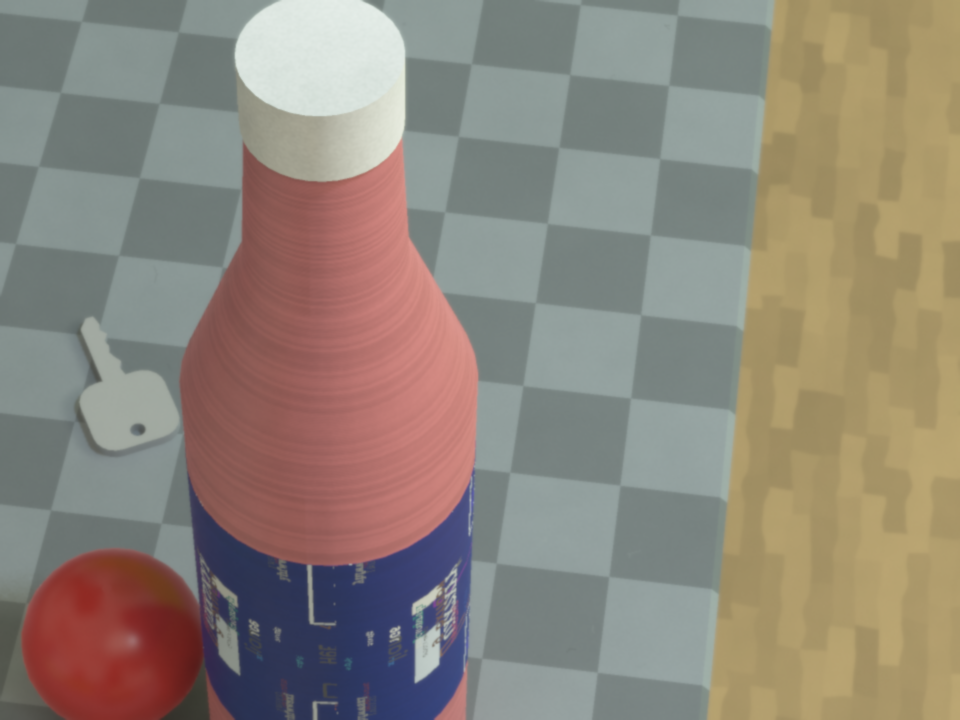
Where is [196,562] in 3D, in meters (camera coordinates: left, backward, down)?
(0.061, -0.633, 0.043)

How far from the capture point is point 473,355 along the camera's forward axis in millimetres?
599

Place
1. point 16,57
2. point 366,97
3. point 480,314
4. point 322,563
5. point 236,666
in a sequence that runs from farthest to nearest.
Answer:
point 16,57
point 480,314
point 236,666
point 322,563
point 366,97

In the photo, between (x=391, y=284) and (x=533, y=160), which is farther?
(x=533, y=160)

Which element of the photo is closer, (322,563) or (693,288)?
(322,563)

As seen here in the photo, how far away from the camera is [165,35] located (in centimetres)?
84.5

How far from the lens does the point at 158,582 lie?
2.240 ft

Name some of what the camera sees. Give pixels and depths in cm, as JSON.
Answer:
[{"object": "bottle", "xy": [329, 401], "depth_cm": 56.5}, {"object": "key", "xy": [124, 402], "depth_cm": 76.0}]

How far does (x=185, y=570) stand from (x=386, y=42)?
0.789 feet

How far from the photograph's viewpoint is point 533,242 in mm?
801

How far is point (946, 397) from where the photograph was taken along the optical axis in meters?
1.546

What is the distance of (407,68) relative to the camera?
2.755 feet

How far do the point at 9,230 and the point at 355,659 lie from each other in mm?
225

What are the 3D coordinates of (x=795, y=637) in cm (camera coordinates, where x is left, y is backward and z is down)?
(-15.5, -145.2, 13.6)

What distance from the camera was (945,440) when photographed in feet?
5.017

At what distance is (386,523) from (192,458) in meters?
0.042

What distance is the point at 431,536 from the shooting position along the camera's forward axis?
1.976 feet

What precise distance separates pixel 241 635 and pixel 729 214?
0.779ft
